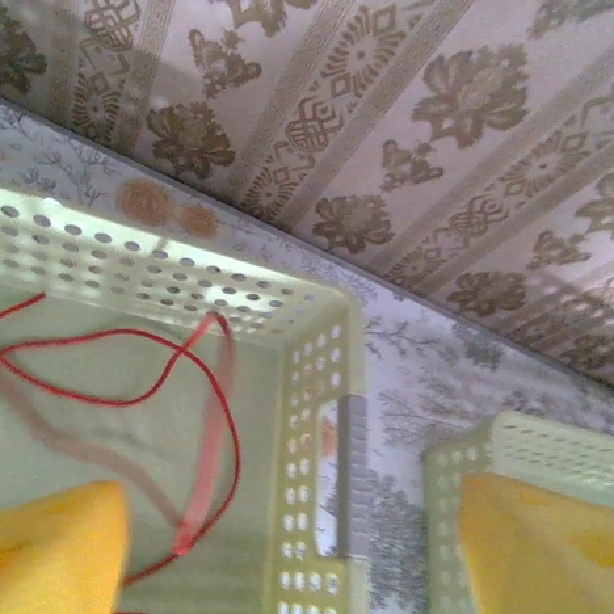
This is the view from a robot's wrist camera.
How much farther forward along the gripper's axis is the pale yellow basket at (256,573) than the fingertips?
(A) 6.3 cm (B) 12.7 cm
B

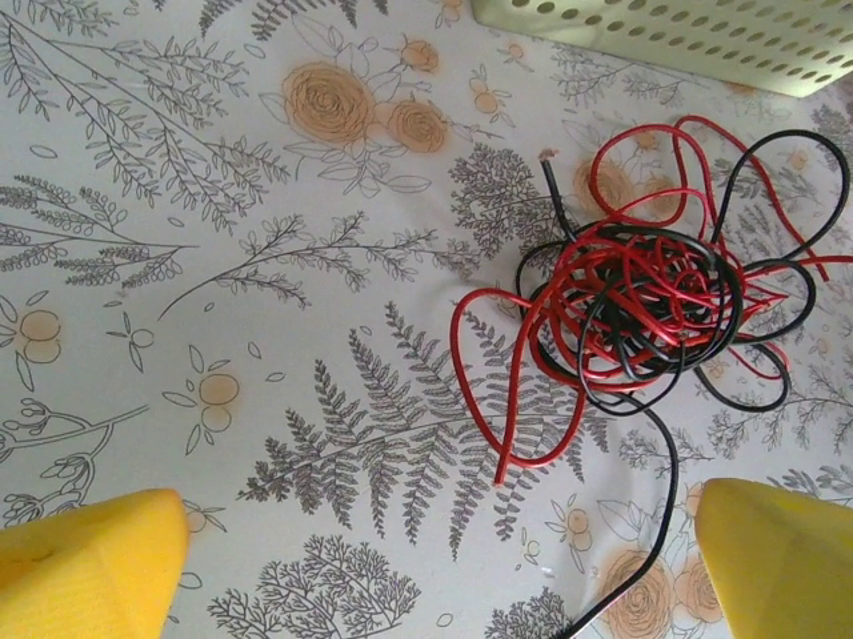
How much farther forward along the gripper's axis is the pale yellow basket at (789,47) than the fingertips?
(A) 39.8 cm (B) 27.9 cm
B

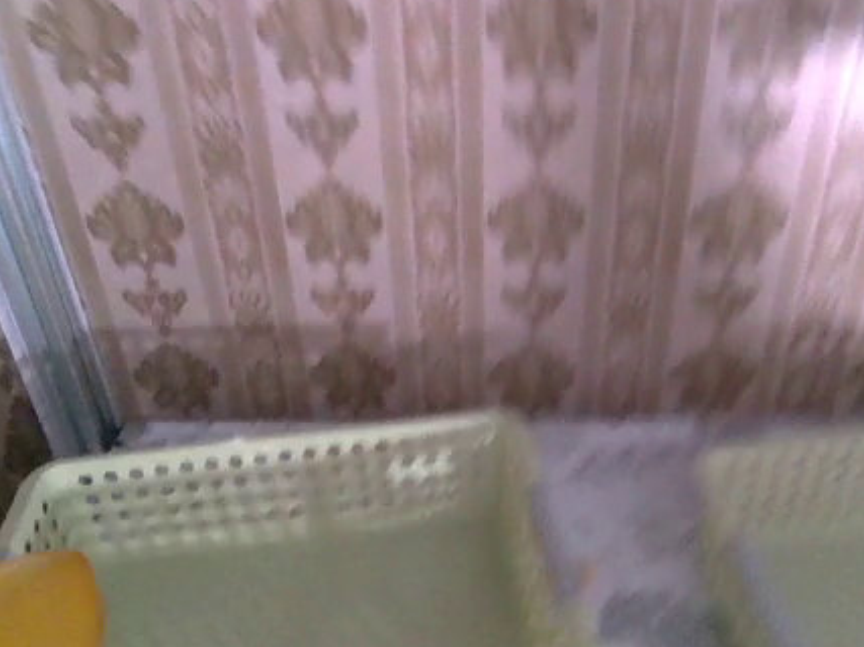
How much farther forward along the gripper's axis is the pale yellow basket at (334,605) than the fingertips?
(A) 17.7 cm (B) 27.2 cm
B

